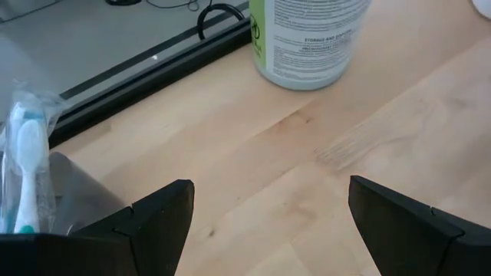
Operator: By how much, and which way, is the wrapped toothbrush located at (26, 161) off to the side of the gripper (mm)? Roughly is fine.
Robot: 151 mm to the left
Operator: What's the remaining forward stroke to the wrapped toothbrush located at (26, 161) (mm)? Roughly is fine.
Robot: ~46 mm
